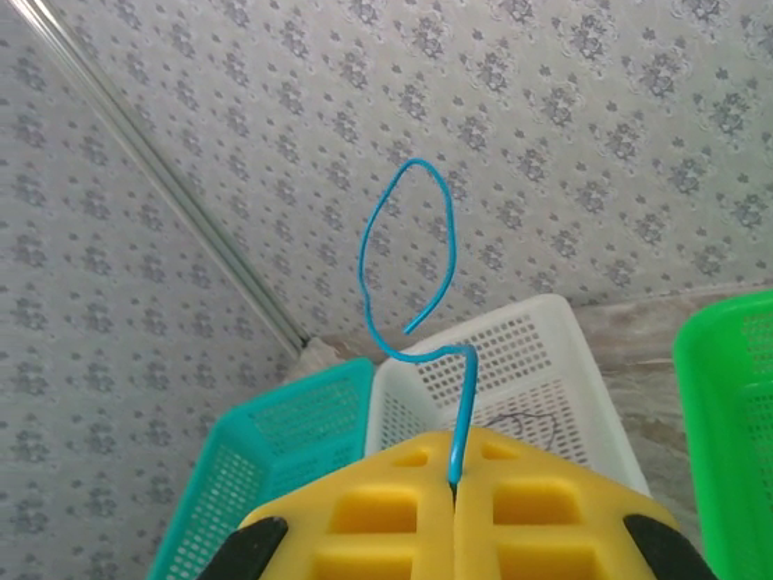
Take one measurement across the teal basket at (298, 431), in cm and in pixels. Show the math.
Actual size ≈ 29.1 cm
Edges: (169, 527), (370, 378)
Apparent size = √((370 - 169)² + (527 - 378)²) = 250 px
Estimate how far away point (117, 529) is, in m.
0.78
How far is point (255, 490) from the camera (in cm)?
76.4
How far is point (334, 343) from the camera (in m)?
1.02
